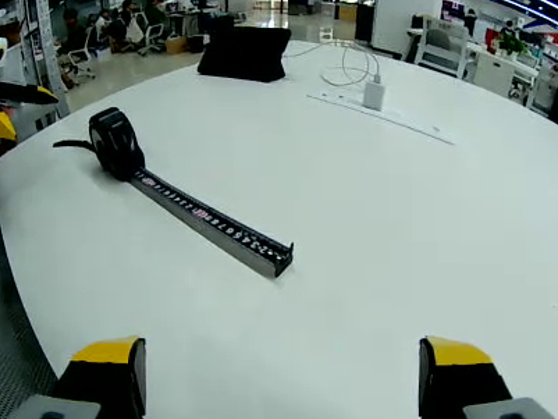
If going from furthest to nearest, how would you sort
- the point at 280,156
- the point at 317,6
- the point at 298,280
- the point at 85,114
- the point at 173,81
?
1. the point at 317,6
2. the point at 173,81
3. the point at 85,114
4. the point at 280,156
5. the point at 298,280

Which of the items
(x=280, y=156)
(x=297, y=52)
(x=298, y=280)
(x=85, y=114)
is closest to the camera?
(x=298, y=280)

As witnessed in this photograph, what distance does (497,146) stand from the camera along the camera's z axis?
44.5 cm

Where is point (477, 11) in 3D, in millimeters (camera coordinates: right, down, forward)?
(4104, -3995, 3987)

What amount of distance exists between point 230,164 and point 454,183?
0.299m

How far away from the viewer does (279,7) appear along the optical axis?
4958mm

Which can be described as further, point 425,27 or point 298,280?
point 425,27

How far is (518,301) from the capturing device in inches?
8.25

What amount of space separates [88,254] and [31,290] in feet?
0.257

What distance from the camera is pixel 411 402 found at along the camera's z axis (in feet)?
0.520

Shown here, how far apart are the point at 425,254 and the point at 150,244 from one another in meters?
0.265

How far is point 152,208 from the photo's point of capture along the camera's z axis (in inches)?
12.04

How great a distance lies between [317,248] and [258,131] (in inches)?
9.43

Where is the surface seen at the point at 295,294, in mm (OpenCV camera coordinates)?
(14, 68, 231)

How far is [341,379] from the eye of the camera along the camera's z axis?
17.7 cm

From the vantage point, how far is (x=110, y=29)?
400.0 centimetres

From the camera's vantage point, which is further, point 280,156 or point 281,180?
point 280,156

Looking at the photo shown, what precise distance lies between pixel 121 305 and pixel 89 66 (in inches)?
200.29

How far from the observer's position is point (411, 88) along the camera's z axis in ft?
2.133

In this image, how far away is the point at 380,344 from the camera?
0.195m

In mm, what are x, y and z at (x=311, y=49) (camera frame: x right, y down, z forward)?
(117, -573, 948)

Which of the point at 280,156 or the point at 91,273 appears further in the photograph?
the point at 280,156

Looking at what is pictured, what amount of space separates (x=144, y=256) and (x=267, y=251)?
4.63 inches
